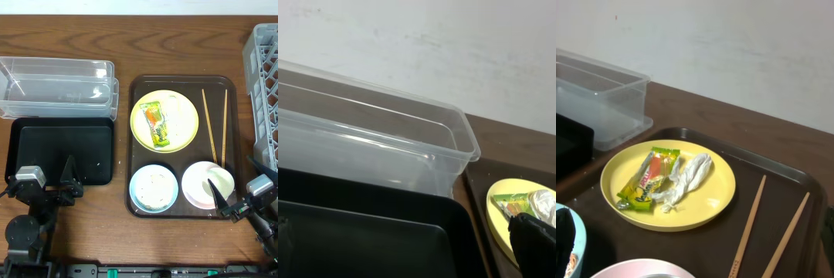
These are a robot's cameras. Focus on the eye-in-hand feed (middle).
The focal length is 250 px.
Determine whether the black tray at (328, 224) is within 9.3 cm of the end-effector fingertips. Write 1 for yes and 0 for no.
0
